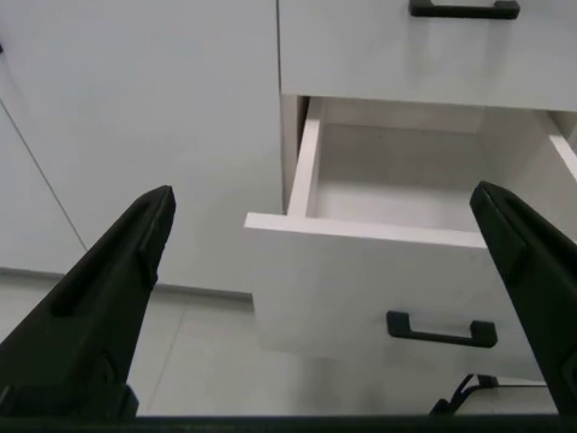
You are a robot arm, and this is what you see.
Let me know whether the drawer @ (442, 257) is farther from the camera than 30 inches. no
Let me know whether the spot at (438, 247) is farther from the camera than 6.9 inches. yes
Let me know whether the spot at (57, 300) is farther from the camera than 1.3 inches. yes
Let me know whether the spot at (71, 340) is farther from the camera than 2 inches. yes
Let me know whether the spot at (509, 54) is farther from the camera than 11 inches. yes
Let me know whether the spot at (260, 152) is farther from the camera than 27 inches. no
